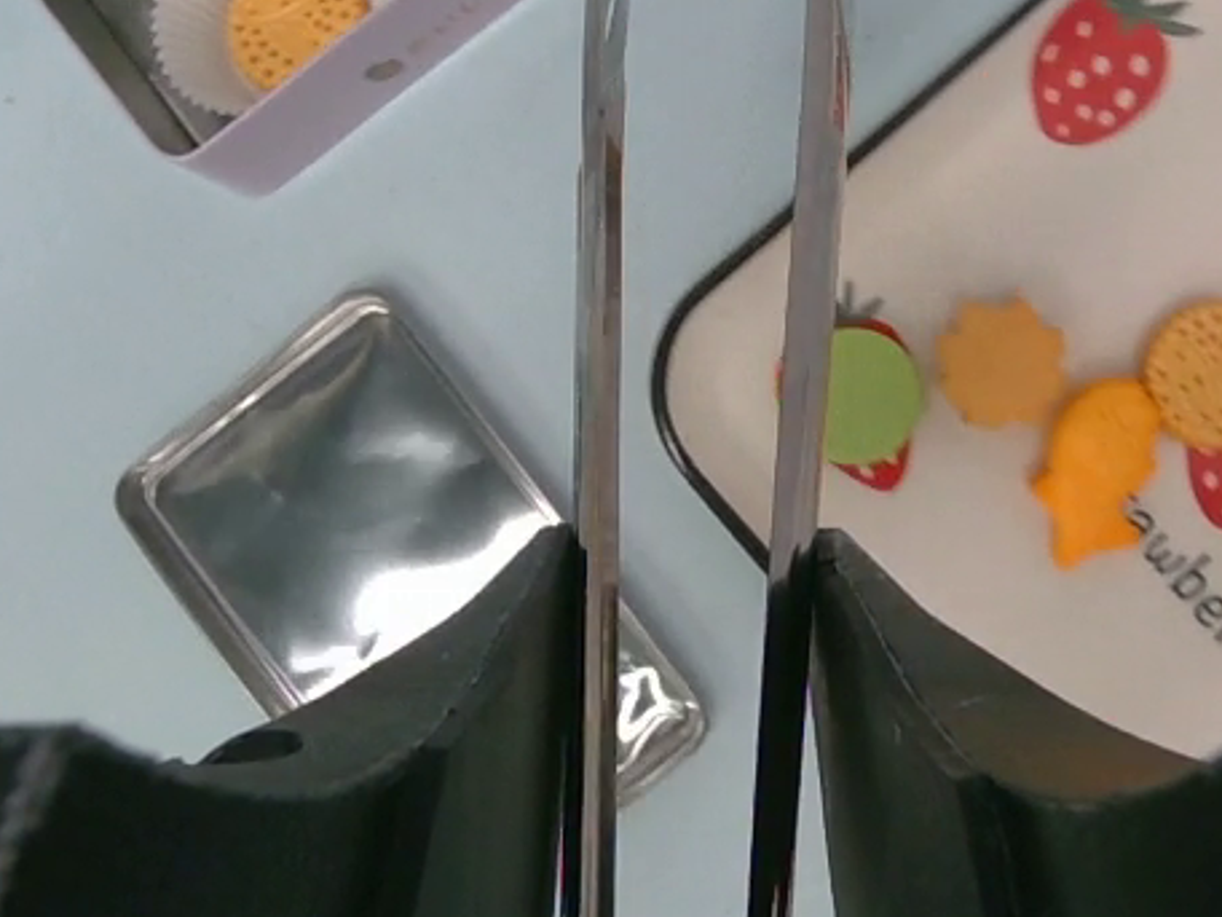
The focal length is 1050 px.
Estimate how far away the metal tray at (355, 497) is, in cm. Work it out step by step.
True span ≈ 12.1 cm
Opposite edges: (197, 618), (465, 399)
Span in the image = √((465 - 197)² + (618 - 399)²) = 346 px
Distance from the camera = focal length · true span / span in the image = 1050 · 12.1 / 346 = 36.7 cm
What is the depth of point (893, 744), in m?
0.083
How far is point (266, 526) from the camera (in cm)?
36.0
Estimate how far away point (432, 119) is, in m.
0.360
